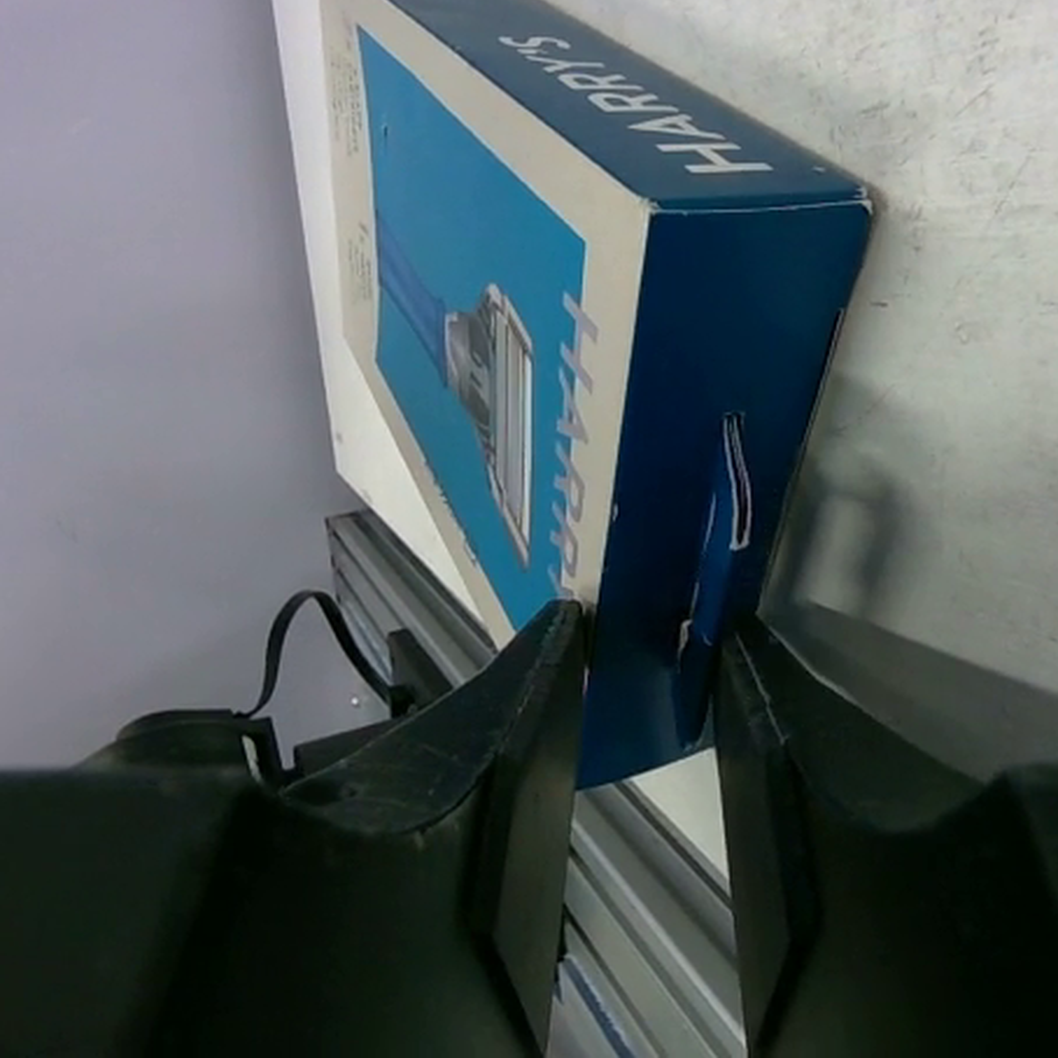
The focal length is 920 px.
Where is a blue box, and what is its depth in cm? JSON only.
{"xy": [597, 271], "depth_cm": 11.9}
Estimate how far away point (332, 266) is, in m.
0.48
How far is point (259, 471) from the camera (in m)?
0.60
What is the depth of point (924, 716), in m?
0.13
